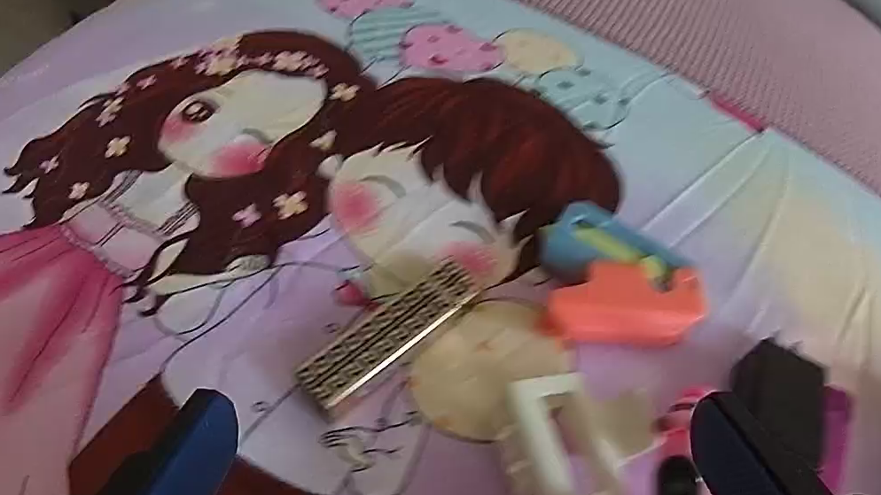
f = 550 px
narrower than 2.2 centimetres, the orange block seen at <618, 305>? Write 1 for yes and 0 for no.
0
narrower than 0.98 centimetres, the small gold patterned lighter seen at <337, 376>? Write 1 for yes and 0 for no.
0
What's the depth of the orange block seen at <618, 305> in this frame? No need to be exact. Reply in plain English.
Approximately 20 centimetres.
need distance the orange block seen at <618, 305> to the cartoon-print sheet seen at <283, 128>
No need to be exact. Reply in plain English.
Approximately 18 centimetres.
Compute the depth of the cartoon-print sheet seen at <283, 128> in camera coordinates. No need to be exact. Reply in plain English.
Looks like 26 centimetres.
